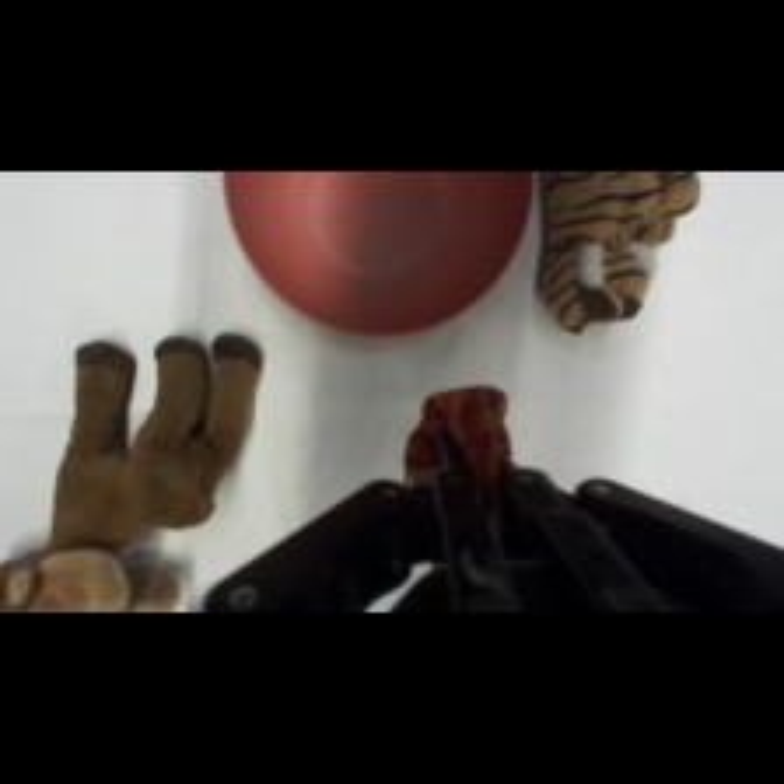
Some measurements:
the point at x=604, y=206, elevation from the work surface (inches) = 2.2
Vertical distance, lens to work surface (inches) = 12.4
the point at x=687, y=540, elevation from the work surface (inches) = 8.9
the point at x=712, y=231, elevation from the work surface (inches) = 0.0
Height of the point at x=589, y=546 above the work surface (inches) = 9.3
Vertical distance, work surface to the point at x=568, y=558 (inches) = 9.5
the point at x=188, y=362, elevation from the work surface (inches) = 1.2
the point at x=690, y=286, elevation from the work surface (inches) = 0.0
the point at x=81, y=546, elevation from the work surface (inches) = 2.1
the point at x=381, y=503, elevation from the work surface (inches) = 8.3
